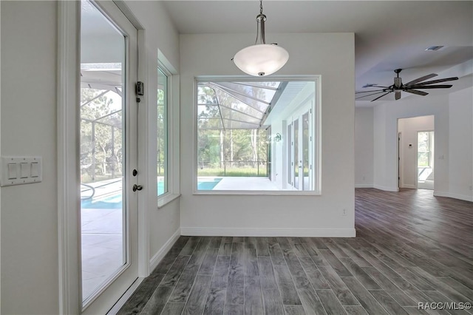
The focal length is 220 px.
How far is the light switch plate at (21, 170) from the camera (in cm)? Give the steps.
Opposite edges: (1, 171), (42, 171)
Real size ≈ 18.5 cm
Apparent size = 42 − 1 = 41 px
Depth = focal length × real size ÷ apparent size = 220 × 18.5 ÷ 41 = 99.3 cm
